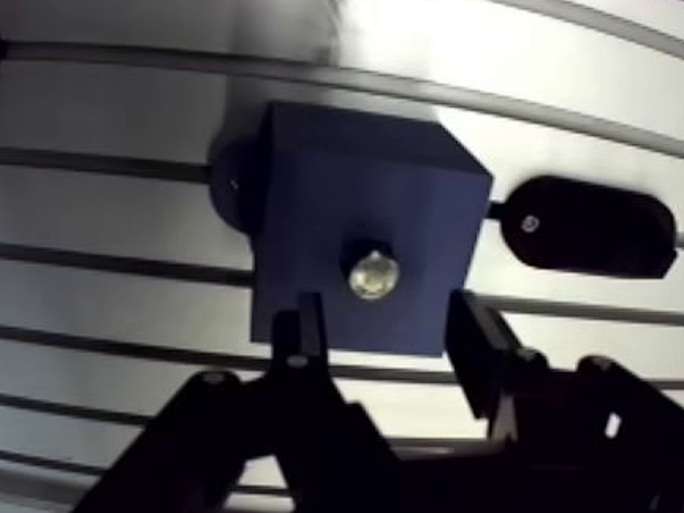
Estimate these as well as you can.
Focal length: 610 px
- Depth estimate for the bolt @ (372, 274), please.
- Depth: 7.9 inches.
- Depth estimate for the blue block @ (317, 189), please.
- Depth: 7.6 inches.
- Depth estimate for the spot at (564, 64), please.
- Depth: 10.0 inches.
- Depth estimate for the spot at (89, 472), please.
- Depth: 13.4 inches.
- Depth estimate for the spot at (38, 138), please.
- Depth: 9.5 inches.
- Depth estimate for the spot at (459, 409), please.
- Depth: 13.4 inches.
